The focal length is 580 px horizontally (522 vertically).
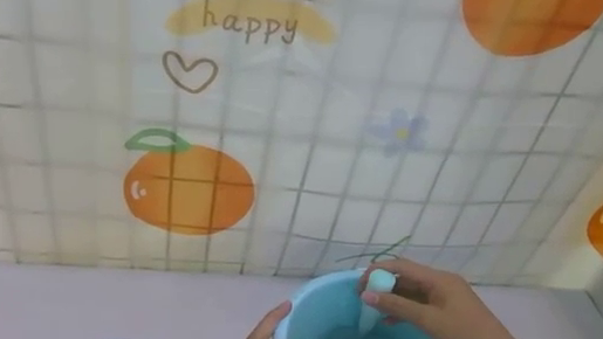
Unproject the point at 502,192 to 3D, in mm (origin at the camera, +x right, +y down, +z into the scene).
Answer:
(250, 33, 734)

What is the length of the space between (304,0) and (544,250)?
1.810 feet

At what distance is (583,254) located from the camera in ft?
2.760

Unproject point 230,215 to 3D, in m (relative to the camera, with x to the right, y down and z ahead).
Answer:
(-0.091, 0.065, 0.733)

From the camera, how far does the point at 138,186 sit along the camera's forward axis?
0.688 meters

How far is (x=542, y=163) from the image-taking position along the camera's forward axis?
0.715 metres

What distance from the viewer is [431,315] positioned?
52.4cm

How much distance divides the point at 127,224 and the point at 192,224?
0.271 ft

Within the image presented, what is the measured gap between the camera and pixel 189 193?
70.2 cm

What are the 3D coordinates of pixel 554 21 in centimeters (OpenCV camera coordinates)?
(24.7, -16.1, 58.0)

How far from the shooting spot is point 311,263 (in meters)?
0.804

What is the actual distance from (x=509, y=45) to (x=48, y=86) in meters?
0.476

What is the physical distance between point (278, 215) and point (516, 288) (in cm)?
42.6

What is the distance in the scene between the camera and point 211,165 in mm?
671

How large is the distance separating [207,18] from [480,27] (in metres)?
0.264

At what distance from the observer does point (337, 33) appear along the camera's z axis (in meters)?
0.570

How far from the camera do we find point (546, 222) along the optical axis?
801 millimetres
